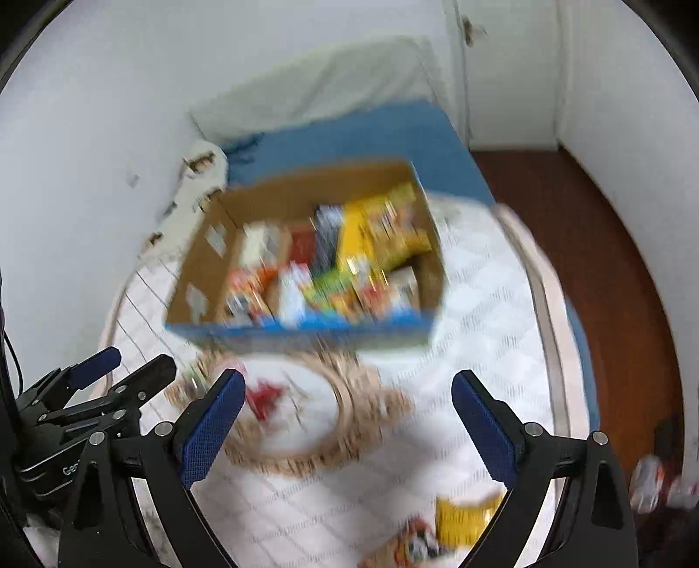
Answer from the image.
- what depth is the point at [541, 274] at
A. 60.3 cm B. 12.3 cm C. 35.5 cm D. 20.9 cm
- C.
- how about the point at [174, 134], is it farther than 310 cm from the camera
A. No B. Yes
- A.
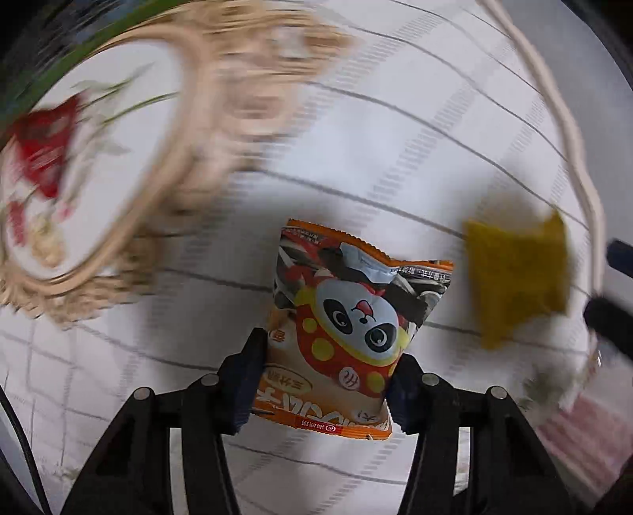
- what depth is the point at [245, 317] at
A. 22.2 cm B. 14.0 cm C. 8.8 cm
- B.
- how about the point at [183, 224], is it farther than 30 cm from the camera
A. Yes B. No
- B.
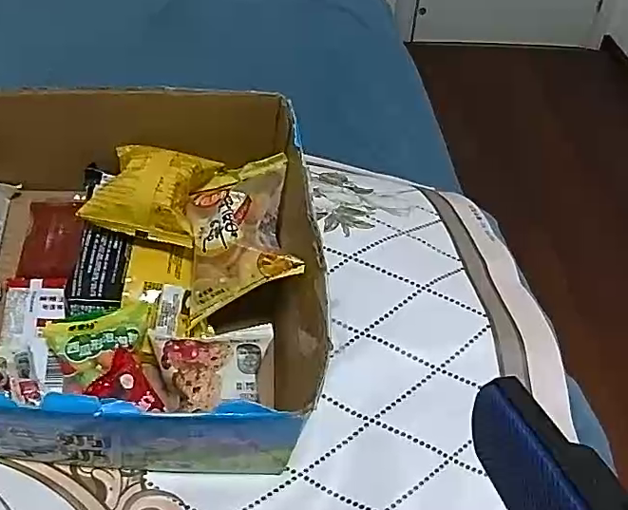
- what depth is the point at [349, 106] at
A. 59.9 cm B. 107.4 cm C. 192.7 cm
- B.
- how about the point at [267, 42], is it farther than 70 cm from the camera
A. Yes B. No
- A.
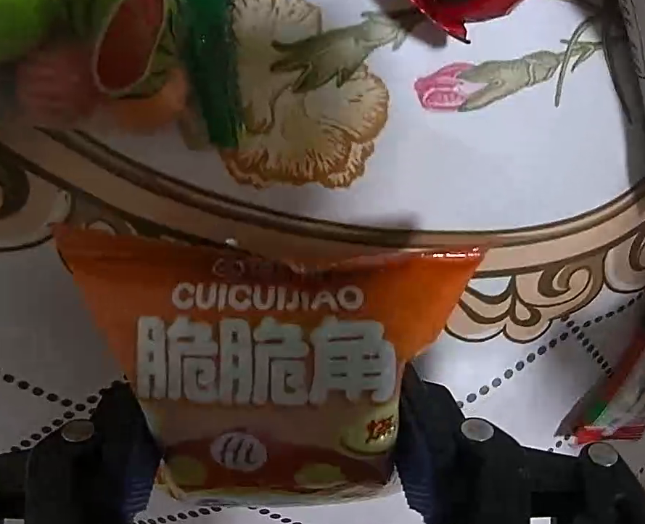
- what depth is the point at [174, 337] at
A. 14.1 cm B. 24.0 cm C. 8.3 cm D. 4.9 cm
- C.
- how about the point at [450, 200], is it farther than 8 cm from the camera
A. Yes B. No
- A.
